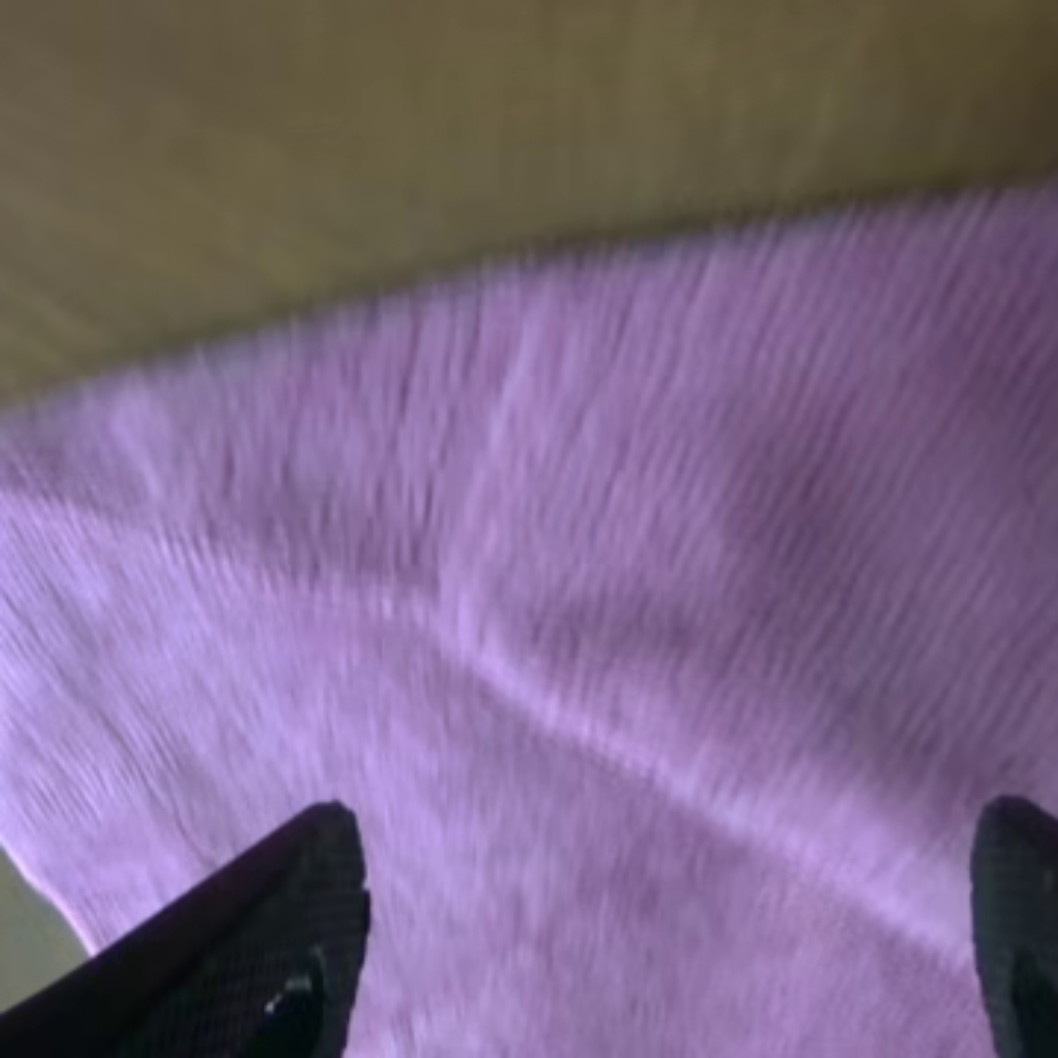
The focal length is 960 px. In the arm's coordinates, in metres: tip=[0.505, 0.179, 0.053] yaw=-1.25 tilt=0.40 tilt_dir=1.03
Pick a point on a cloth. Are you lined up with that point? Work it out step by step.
Cloth: pixel (659, 559)
Going straight down, the gripper lands at: (756, 699)
Gap right in the image ≈ -0.016 m
Gap up in the image ≈ 0.021 m
Image right, in the arm's axes = (cos(yaw), sin(yaw)) = (cos(-1.25), sin(-1.25)) = (0.315, -0.949)
Image up, in the arm's axes = (-sin(yaw), cos(yaw)) = (0.949, 0.315)
Move = gap right × image right + gap up × image up = -0.016 × (0.315, -0.949) + 0.021 × (0.949, 0.315) = (0.015, 0.022) m
New position = tip + move = (0.505, 0.179) + (0.015, 0.022) = (0.520, 0.201) m
Length of the move = √(0.015² + 0.022²) = 0.027 m
Lined up (within 0.02 m)? 0.027 ≥ 0.02, so no
